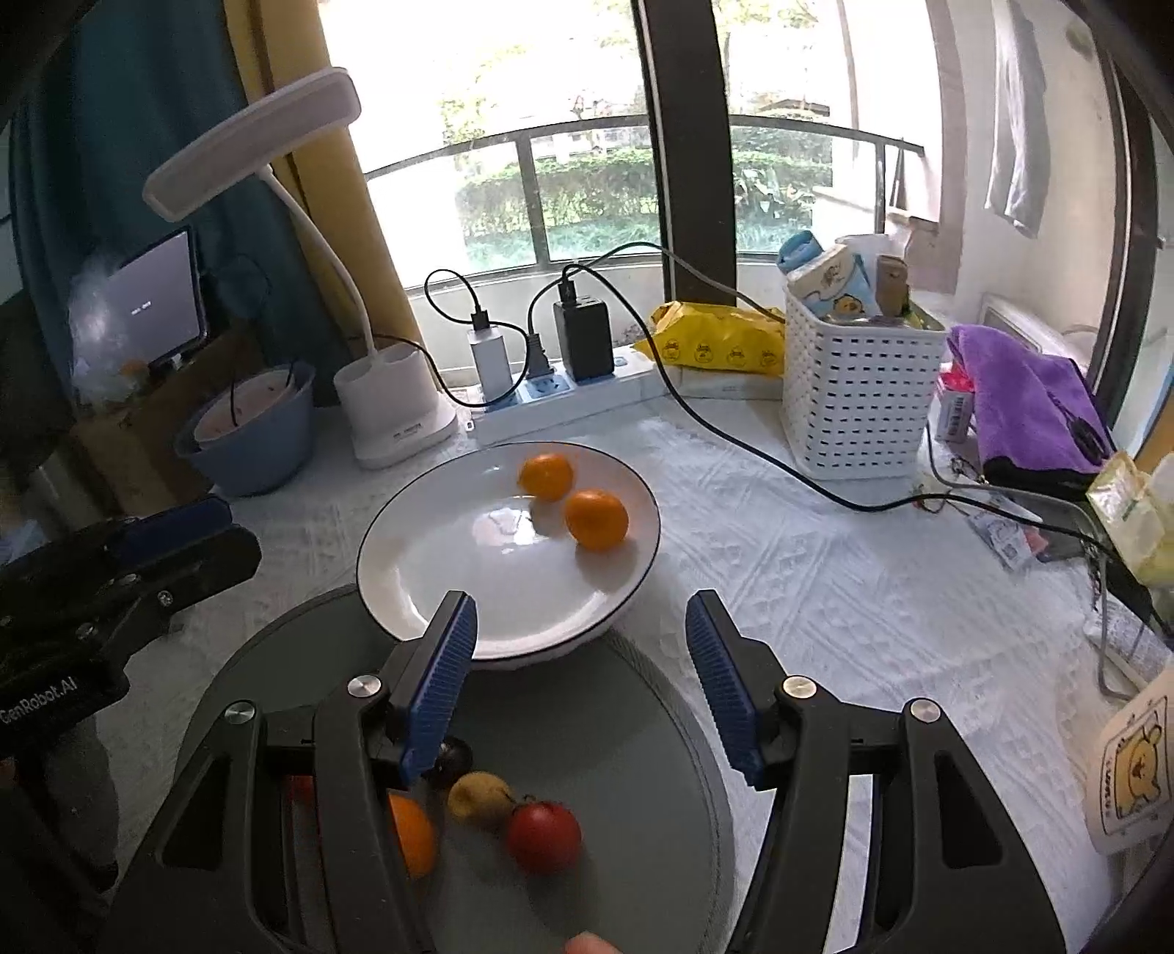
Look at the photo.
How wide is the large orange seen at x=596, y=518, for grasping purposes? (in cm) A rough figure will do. approx. 4 cm
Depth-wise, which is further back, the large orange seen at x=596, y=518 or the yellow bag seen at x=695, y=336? the yellow bag
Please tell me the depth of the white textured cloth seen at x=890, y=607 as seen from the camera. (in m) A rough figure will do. approx. 0.20 m
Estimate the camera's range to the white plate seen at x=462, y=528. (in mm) approx. 292 mm
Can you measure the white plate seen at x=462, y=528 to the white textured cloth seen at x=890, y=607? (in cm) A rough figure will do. approx. 27 cm
